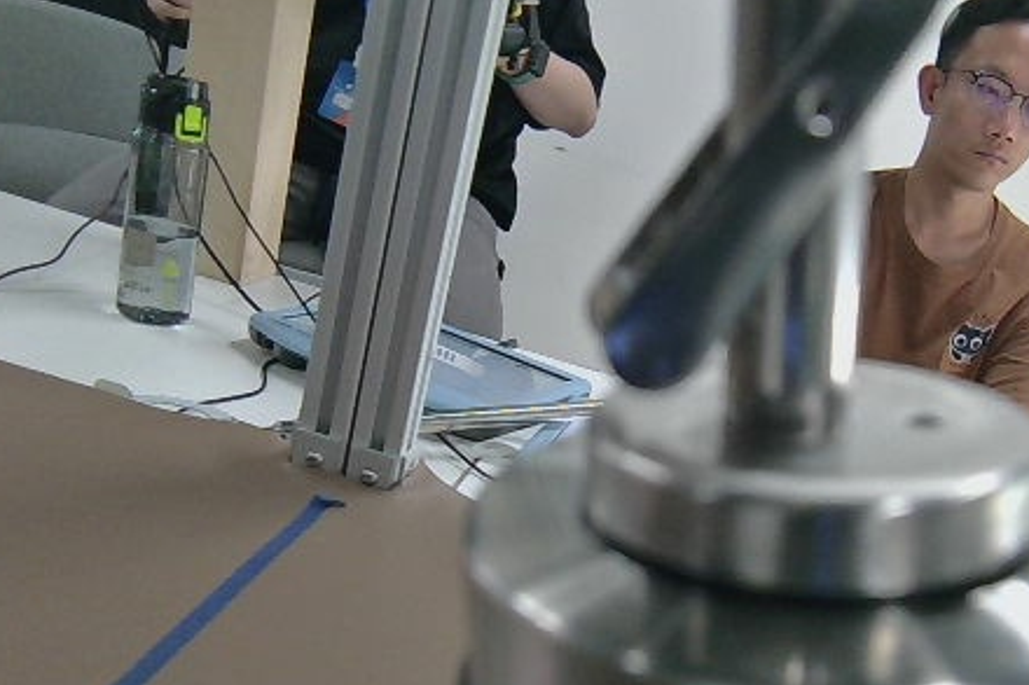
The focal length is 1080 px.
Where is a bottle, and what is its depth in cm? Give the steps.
Position in the image: (167, 171)
Opposite edges: (151, 323), (178, 75)
Size in pixels = √((178 - 151)² + (323 - 75)²) = 249 px
Actual size ≈ 23.9 cm
Distance from the camera = focal length × actual size / size in pixels = 1080 × 23.9 / 249 = 103.7 cm
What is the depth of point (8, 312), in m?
0.993
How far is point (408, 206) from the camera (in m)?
0.564
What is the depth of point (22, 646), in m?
0.422
